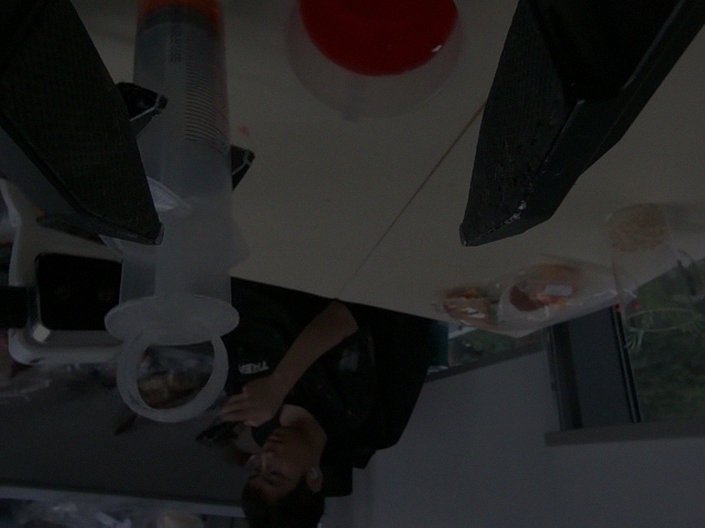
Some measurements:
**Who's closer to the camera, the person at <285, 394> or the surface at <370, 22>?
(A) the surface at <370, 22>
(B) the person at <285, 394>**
A

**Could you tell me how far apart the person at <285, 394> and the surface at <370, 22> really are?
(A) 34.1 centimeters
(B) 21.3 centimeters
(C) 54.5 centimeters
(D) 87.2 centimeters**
D

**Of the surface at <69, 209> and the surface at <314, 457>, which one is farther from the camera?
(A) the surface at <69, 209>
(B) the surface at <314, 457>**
B

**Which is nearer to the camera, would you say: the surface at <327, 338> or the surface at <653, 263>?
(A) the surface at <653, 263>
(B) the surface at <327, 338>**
A

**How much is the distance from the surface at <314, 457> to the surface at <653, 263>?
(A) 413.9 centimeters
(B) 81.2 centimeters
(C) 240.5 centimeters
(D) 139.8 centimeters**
B

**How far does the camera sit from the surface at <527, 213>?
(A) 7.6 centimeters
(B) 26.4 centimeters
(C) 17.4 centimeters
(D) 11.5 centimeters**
A

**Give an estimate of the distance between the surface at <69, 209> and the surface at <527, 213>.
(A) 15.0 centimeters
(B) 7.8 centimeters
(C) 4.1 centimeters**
B

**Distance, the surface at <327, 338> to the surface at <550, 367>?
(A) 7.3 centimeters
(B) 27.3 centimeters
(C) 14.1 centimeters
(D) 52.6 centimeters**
D

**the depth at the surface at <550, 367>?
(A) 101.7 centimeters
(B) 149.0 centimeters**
A

